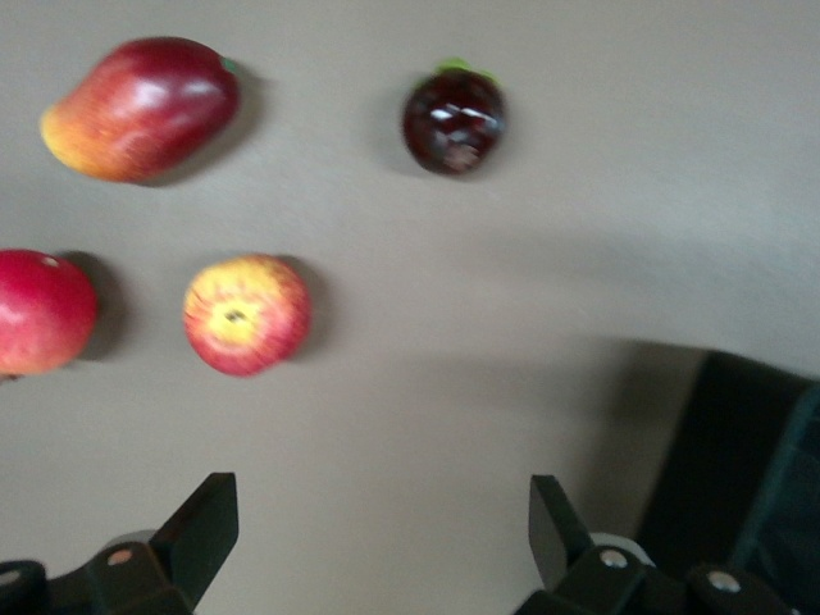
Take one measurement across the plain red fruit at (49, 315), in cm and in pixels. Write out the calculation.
True size: about 7.3 cm
Edge pixels: (49, 255), (49, 370)
Size in the image = 370 - 255 = 115 px
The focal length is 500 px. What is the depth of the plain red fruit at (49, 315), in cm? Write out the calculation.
Depth = focal length * true size / size in the image = 500 * 7.3 / 115 = 31.7 cm
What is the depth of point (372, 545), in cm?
38.1
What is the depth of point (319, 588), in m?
0.390
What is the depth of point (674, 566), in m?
0.314
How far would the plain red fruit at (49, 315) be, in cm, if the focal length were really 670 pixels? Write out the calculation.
Depth = focal length * true size / size in the image = 670 * 7.3 / 115 = 42.5 cm
